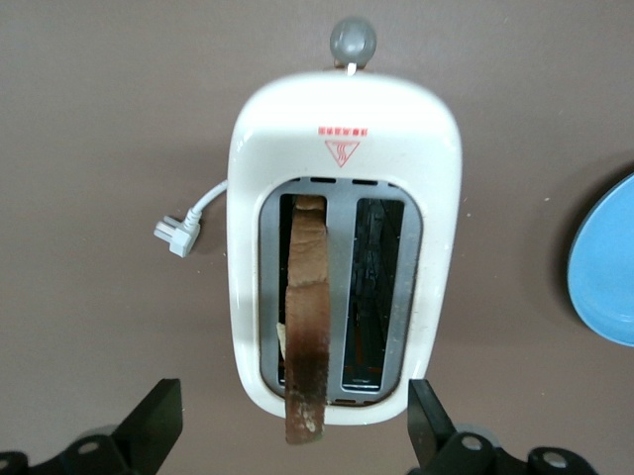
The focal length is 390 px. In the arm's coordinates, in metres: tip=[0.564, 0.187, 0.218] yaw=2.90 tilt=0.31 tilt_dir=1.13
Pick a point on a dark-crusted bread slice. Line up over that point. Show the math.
Dark-crusted bread slice: pixel (304, 317)
Going straight down, the gripper lands at: (295, 386)
Gap right in the picture ≈ 0.004 m
Gap up in the picture ≈ 0.030 m
Picture right, in the arm's axes = (cos(yaw), sin(yaw)) = (cos(2.90), sin(2.90)) = (-0.971, 0.239)
Picture up, in the arm's axes = (-sin(yaw), cos(yaw)) = (-0.239, -0.971)
Move = gap right · picture right + gap up · picture up = 0.004 · (-0.971, 0.239) + 0.030 · (-0.239, -0.971) = (-0.011, -0.028) m
Target = tip + move = (0.564, 0.187) + (-0.011, -0.028) = (0.553, 0.159) m
Distance to move = √((-0.011)² + (-0.028)²) = 0.030 m
Lined up already (within 0.02 m)? 0.030 ≥ 0.02, so no
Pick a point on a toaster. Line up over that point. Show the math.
Toaster: pixel (342, 129)
Going straight down, the gripper lands at: (295, 386)
Gap right in the picture ≈ 0.020 m
Gap up in the picture ≈ 0.100 m
Picture right, in the arm's axes = (cos(yaw), sin(yaw)) = (cos(2.90), sin(2.90)) = (-0.971, 0.239)
Picture up, in the arm's axes = (-sin(yaw), cos(yaw)) = (-0.239, -0.971)
Move = gap right · picture right + gap up · picture up = 0.020 · (-0.971, 0.239) + 0.100 · (-0.239, -0.971) = (-0.043, -0.092) m
Target = tip + move = (0.564, 0.187) + (-0.043, -0.092) = (0.521, 0.095) m
Distance to move = √((-0.043)² + (-0.092)²) = 0.102 m
Lined up already (within 0.02 m)? 0.102 ≥ 0.02, so no
